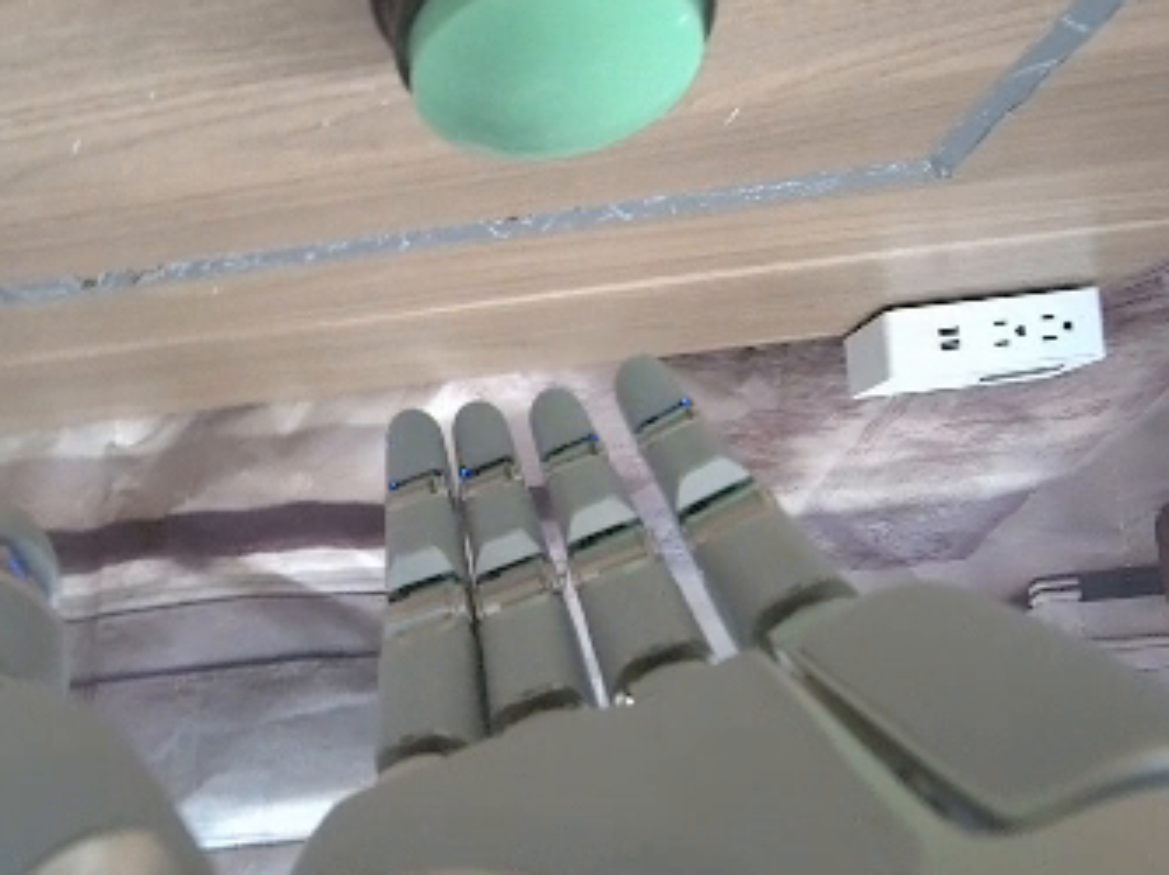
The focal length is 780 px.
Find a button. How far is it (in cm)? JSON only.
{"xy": [554, 29], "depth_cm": 16.5}
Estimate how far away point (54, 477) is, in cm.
62.6
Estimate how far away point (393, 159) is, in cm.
27.3
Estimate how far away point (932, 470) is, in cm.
58.1
